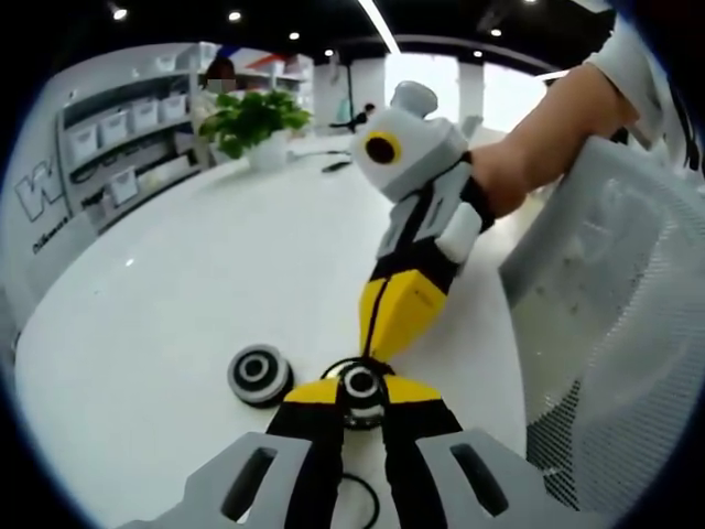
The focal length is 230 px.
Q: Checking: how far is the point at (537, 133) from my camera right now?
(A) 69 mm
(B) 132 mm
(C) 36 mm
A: (B)
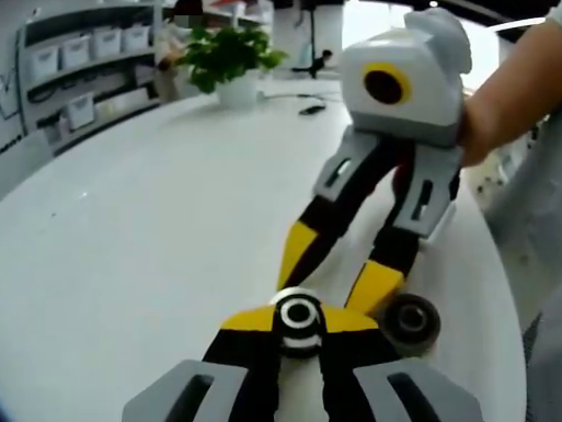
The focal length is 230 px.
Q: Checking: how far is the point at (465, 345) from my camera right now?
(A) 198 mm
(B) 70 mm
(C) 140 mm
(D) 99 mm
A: (D)
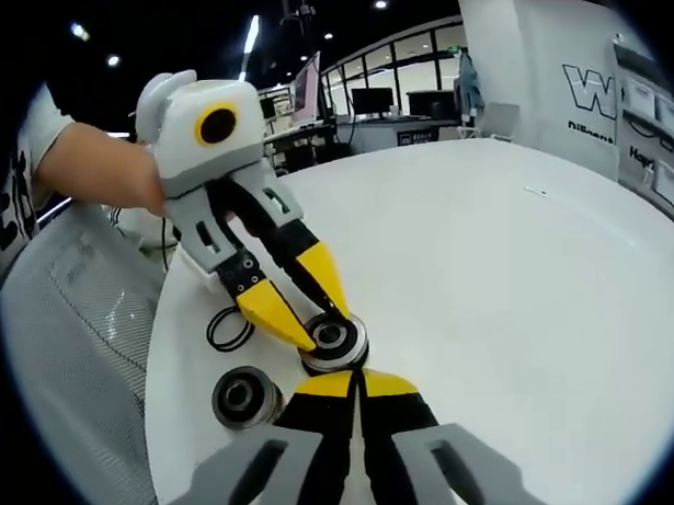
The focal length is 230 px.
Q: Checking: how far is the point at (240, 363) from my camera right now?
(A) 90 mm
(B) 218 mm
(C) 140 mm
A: (C)
